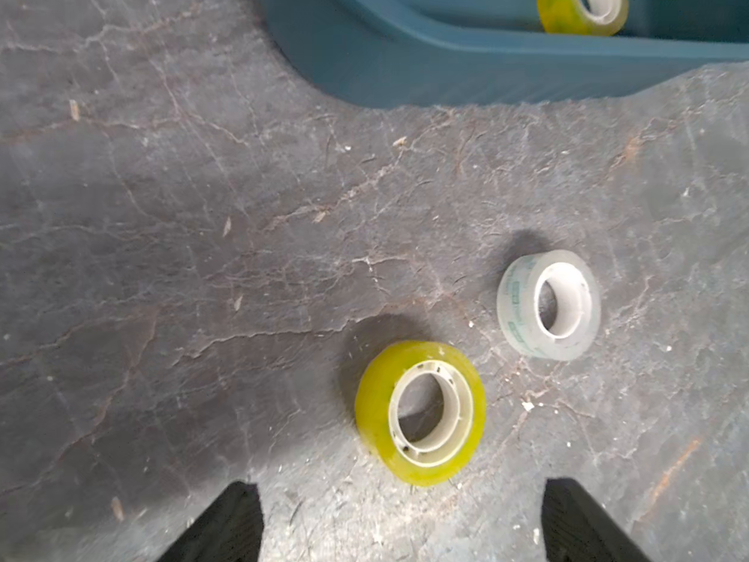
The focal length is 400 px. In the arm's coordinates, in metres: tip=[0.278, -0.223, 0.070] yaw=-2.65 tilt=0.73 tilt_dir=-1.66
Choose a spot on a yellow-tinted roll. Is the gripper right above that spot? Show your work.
Yellow-tinted roll: at (420, 412)
Going straight down, the gripper lands at: (324, 443)
Error right in the picture ≈ 0.041 m
Error up in the picture ≈ 0.007 m
Picture right, in the arm's axes = (cos(yaw), sin(yaw)) = (cos(-2.65), sin(-2.65)) = (-0.882, -0.472)
Picture up, in the arm's axes = (-sin(yaw), cos(yaw)) = (0.472, -0.882)
Move = error right × picture right + error up × picture up = 0.041 × (-0.882, -0.472) + 0.007 × (0.472, -0.882) = (-0.033, -0.026) m
Target = tip + move = (0.278, -0.223) + (-0.033, -0.026) = (0.245, -0.249) m
Length of the move = √((-0.033)² + (-0.026)²) = 0.042 m
Lined up (within 0.02 m)? 0.042 ≥ 0.02, so no
